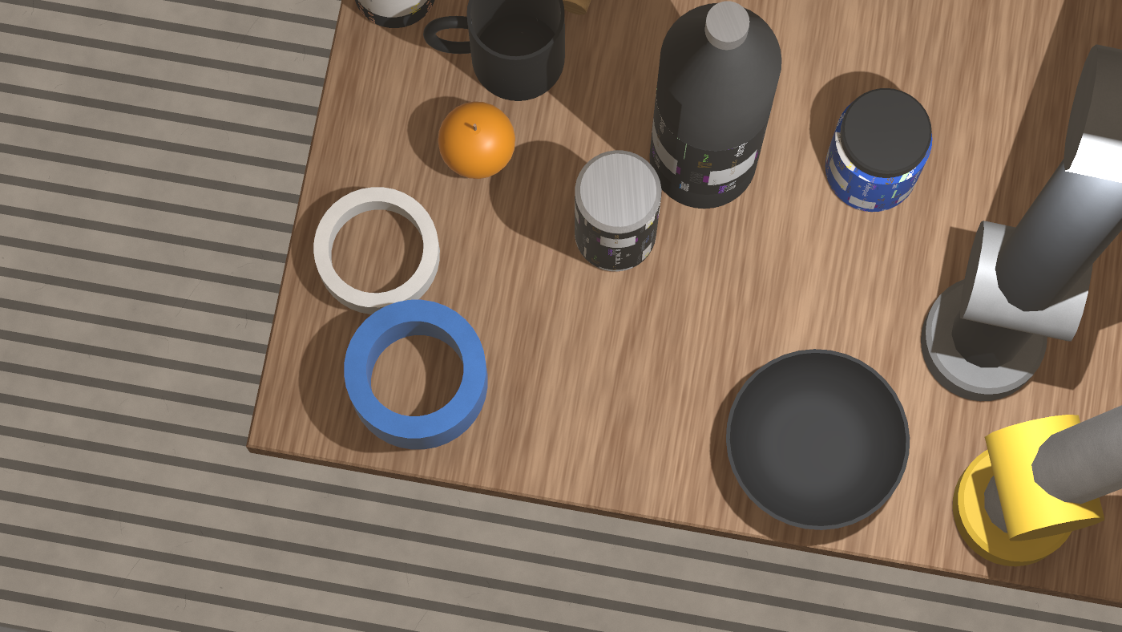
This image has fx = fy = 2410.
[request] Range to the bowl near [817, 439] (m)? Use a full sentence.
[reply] As far as I can tell, the bowl near [817, 439] is 1.91 m from the camera.
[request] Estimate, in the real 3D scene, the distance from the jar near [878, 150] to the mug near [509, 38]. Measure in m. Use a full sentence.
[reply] Taking depth into account, the jar near [878, 150] and the mug near [509, 38] are 0.33 m apart.
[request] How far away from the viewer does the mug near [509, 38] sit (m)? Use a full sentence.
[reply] From the lens, the mug near [509, 38] is about 1.99 m away.
